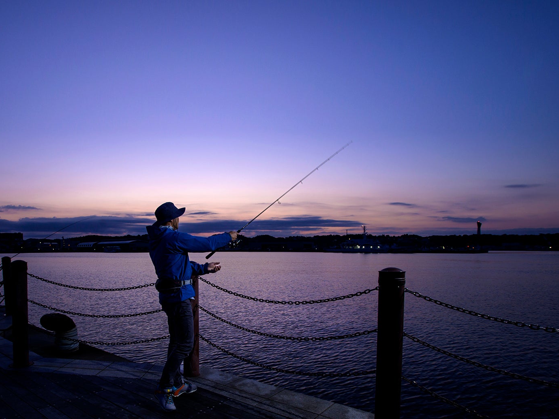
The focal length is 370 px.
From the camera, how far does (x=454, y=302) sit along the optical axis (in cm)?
2697

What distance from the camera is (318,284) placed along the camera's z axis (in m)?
39.2

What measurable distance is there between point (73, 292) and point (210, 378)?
27639 mm

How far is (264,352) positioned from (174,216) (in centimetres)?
953

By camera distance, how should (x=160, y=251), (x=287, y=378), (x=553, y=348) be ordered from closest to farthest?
(x=160, y=251), (x=287, y=378), (x=553, y=348)

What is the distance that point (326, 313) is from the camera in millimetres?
20785

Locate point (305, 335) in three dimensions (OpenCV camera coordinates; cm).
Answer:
(105, 524, 1546)

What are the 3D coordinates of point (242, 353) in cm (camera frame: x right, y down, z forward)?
(-123, 478, 1230)

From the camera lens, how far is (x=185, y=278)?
4243mm

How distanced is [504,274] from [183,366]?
59707 millimetres

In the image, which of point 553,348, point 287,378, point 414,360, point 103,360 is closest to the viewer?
point 103,360

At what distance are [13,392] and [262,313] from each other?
53.6ft

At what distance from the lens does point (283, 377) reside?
34.1 feet

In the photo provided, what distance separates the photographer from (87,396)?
4356mm

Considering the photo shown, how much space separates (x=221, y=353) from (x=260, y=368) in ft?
5.76

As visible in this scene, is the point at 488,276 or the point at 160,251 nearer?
the point at 160,251

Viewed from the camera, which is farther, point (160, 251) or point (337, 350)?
point (337, 350)

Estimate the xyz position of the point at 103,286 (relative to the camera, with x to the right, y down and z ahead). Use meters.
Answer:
(-16.74, 7.41, 34.90)

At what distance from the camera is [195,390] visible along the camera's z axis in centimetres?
453

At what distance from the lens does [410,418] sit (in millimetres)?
8478

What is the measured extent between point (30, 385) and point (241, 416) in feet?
9.46

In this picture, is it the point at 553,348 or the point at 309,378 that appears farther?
the point at 553,348

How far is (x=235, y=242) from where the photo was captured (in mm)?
5112
